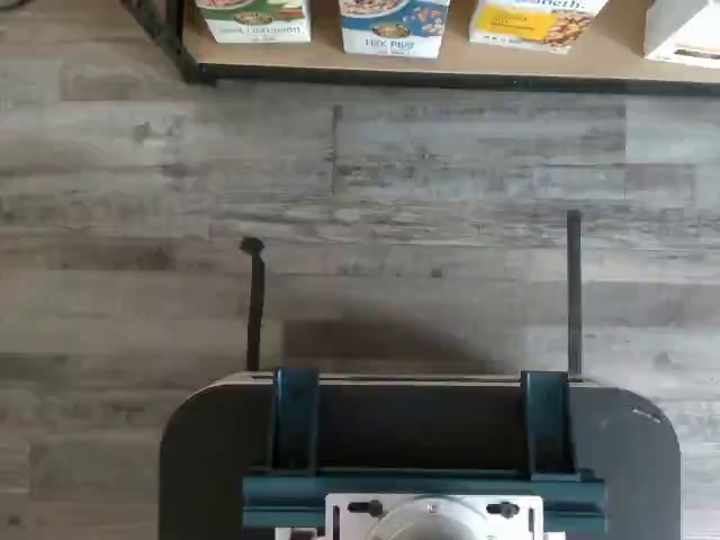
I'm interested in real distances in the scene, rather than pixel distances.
Question: Determine the distance from the point at 306,255 to the point at 9,471. Don't use digits.
Answer: fifty-four centimetres

Question: Determine the distance from the point at 626,35 to the point at 251,168. Don't use digits.
Answer: fifty-five centimetres

Question: Determine the distance from the point at 609,342 to the point at 127,353. Don't use digits.
Answer: seventy centimetres

Question: distance from camera to the point at 626,35? Don't use digits.
Answer: ninety-one centimetres

Question: So how far away from us is the point at 127,353 in this picture? Don't use digits.
Answer: one hundred centimetres

Question: Camera distance of the point at 306,255? Don't use digits.
Answer: ninety-nine centimetres

